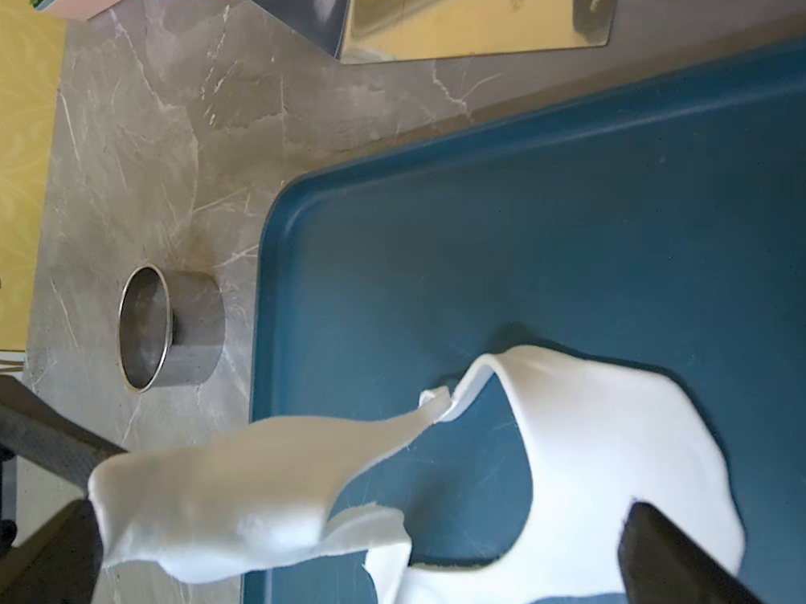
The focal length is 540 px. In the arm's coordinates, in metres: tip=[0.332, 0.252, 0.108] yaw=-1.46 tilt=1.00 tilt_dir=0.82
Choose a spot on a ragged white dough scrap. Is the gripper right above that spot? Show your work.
Ragged white dough scrap: pixel (619, 444)
Going straight down, the gripper lands at: (572, 466)
Offset right in the image ≈ 0.013 m
Offset up in the image ≈ 0.007 m
Image right, in the arm's axes = (cos(yaw), sin(yaw)) = (cos(-1.46), sin(-1.46)) = (0.111, -0.994)
Image up, in the arm's axes = (-sin(yaw), cos(yaw)) = (0.994, 0.111)
Move = offset right × image right + offset up × image up = 0.013 × (0.111, -0.994) + 0.007 × (0.994, 0.111) = (0.008, -0.012) m
Goal = tip + move = (0.332, 0.252) + (0.008, -0.012) = (0.340, 0.240) m
Length of the move = √(0.008² + (-0.012)²) = 0.014 m
Lined up (within 0.02 m)? 0.014 < 0.02, so yes
